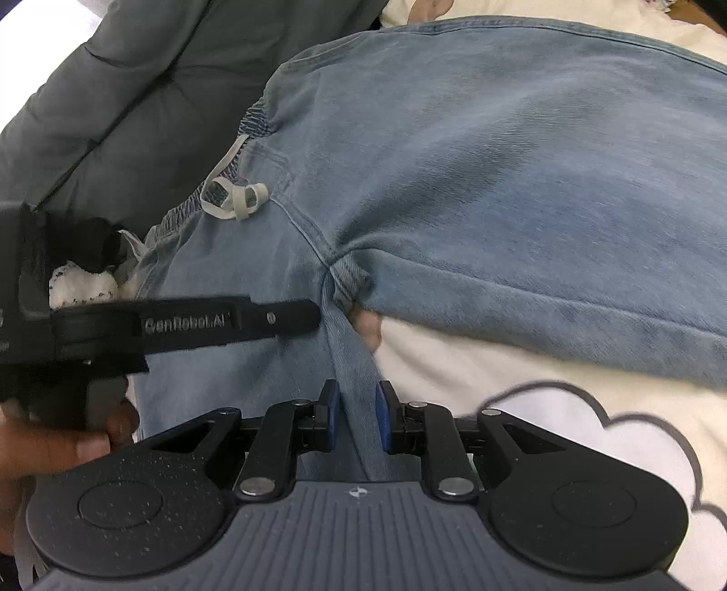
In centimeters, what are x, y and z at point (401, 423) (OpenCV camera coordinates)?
(1.1, 3.2, 9.4)

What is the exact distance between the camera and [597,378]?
0.102 m

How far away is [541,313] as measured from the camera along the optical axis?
12.0cm

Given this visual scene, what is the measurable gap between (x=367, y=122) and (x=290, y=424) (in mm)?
230

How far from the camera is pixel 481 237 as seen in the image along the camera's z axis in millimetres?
146

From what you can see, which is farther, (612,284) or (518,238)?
(518,238)

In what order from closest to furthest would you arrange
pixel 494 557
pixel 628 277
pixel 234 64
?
pixel 494 557
pixel 628 277
pixel 234 64

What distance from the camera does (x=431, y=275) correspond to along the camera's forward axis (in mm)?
154

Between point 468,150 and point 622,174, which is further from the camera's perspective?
point 468,150

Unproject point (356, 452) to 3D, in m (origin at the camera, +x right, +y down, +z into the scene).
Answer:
(-0.003, 0.057, 0.130)

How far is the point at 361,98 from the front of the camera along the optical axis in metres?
0.249

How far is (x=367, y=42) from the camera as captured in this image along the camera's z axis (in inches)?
10.91

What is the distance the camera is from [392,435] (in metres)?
0.091

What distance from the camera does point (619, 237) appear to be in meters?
0.107

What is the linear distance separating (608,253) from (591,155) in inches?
2.25

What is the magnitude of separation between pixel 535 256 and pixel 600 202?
0.137 ft

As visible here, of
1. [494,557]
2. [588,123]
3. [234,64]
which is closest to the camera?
[494,557]

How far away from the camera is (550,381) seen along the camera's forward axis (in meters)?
0.112

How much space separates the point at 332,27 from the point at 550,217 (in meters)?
0.405

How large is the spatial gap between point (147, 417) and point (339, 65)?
1.331 feet

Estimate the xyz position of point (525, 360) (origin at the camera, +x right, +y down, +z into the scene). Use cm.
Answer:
(6.4, 1.8, 12.1)

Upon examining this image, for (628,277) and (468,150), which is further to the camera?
(468,150)

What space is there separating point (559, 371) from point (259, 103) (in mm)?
418
